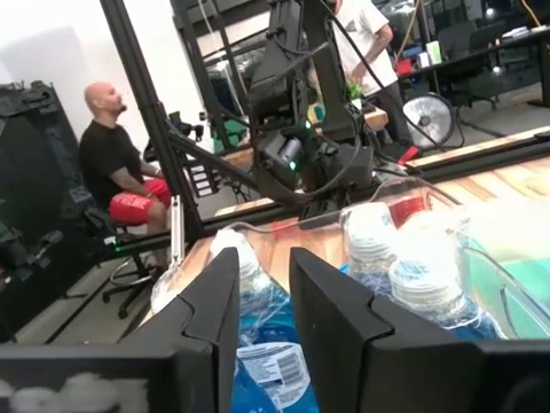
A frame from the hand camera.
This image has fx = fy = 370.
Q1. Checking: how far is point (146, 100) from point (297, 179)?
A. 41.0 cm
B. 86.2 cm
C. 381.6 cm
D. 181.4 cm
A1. A

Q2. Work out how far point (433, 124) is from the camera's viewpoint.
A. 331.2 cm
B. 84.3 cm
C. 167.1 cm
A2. A

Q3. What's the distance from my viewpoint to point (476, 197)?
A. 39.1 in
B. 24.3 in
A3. B

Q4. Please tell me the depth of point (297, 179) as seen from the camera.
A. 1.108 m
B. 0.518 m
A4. B

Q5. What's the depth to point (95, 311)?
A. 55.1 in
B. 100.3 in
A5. B

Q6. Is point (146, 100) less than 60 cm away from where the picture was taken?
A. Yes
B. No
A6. B

